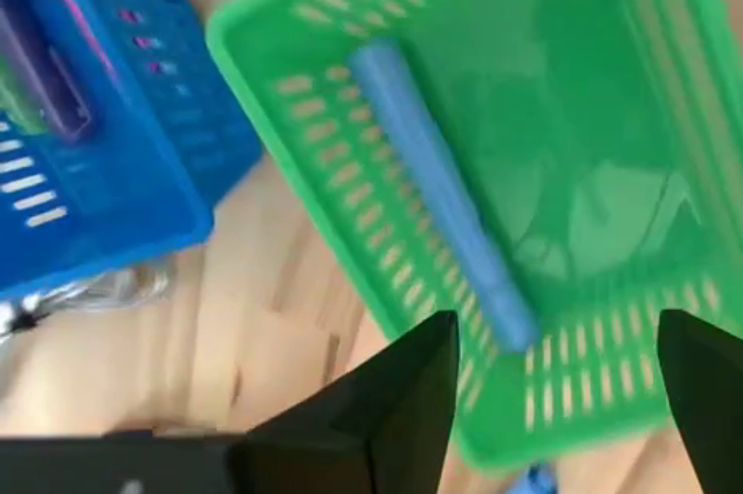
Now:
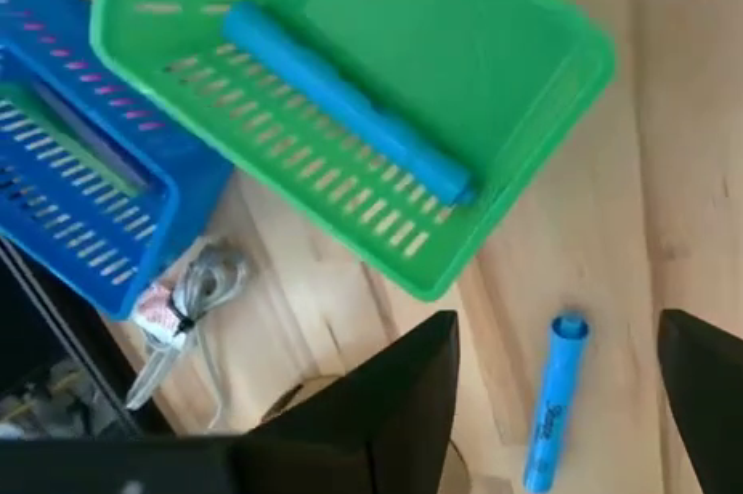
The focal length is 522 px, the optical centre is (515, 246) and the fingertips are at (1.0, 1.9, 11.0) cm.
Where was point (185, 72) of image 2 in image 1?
[295, 97]
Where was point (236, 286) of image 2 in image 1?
[138, 301]
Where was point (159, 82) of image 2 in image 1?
[263, 93]
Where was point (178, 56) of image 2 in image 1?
[294, 71]
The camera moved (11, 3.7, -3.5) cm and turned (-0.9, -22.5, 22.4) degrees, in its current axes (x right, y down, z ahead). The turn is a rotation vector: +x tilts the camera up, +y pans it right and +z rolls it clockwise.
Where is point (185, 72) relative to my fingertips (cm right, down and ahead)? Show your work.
In image 1: (295, 97)
Lens distortion: small
Without the rotation = (295, 97) rotated by (0.9, 22.5, -22.4) degrees = (470, 152)
Parallax in x = 470 - 185 = 285 px
Pixels from centre = 470 - 515 = -45 px
Depth = (focal length × move right - pixels from centre × move ahead) / parallax = (522 × 11 - (-45) × (-3.5)) / 285 = (5742 - 157.5) / 285 = 5584.5 / 285 = 19.6 cm
Right of the camera ≈ -12.6 cm
Down from the camera ≈ -6.6 cm
Offset = (right, down, depth) - fingertips = (-12.6, -6.6, 19.6) - (1.0, 1.9, 11.0) = (-13.6, -8.5, 8.6) cm
Between the fingers? no
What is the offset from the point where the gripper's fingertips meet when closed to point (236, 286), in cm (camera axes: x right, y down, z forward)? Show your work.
In image 1: (138, 301)
Lens distortion: small
Without the rotation = (138, 301) rotated by (0.9, 22.5, -22.4) degrees = (425, 366)
Parallax in x = 425 - 236 = 189 px
Pixels from centre = 425 - 515 = -90 px
Depth = (focal length × move right - pixels from centre × move ahead) / parallax = (522 × 11 - (-90) × (-3.5)) / 189 = (5742 - 315) / 189 = 5427 / 189 = 28.7 cm
Right of the camera ≈ -15.5 cm
Down from the camera ≈ 2.2 cm
Offset = (right, down, depth) - fingertips = (-15.5, 2.2, 28.7) - (1.0, 1.9, 11.0) = (-16.5, 0.3, 17.7) cm
Between the fingers? no
